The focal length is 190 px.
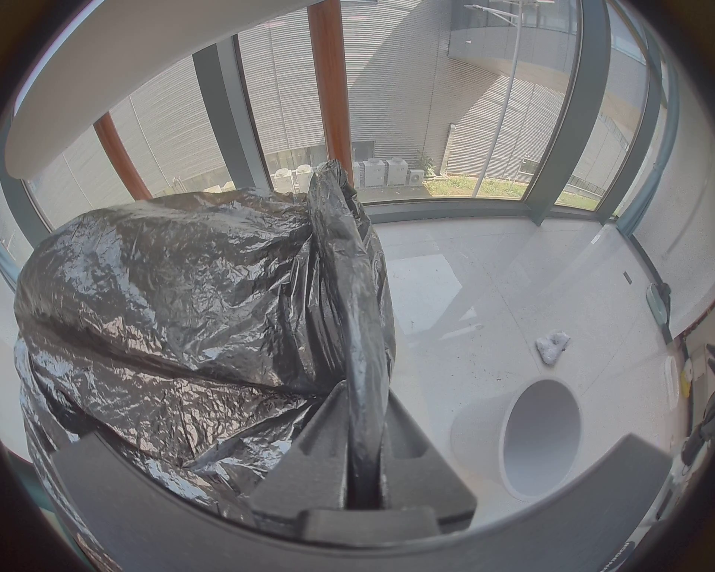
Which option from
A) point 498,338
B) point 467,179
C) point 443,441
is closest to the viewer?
point 443,441

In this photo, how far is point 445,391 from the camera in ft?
1.494

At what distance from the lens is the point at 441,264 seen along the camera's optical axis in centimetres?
69.9

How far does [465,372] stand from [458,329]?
13.7 centimetres

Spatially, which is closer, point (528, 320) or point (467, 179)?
point (528, 320)

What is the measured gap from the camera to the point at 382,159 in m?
0.666

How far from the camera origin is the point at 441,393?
451 mm

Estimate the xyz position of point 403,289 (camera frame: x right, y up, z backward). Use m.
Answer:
(0.154, -0.011, -0.637)

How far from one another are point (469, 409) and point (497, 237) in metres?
0.785

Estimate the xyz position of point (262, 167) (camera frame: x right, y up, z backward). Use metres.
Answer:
(-0.330, 0.414, -0.576)

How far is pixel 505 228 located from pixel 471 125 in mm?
547

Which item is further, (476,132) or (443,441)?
(476,132)

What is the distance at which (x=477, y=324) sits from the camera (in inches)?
22.15

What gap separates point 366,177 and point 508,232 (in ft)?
2.541

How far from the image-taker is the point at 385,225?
0.817m

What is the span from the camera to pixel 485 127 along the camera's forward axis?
0.580 m

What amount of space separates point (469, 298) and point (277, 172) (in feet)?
2.704

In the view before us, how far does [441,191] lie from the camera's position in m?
0.817

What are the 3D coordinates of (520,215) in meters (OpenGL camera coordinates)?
(1.000, 0.431, -0.921)

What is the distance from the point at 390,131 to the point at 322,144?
9.78 inches

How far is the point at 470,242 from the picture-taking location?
773mm

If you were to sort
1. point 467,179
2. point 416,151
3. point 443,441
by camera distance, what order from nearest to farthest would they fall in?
point 443,441 → point 416,151 → point 467,179
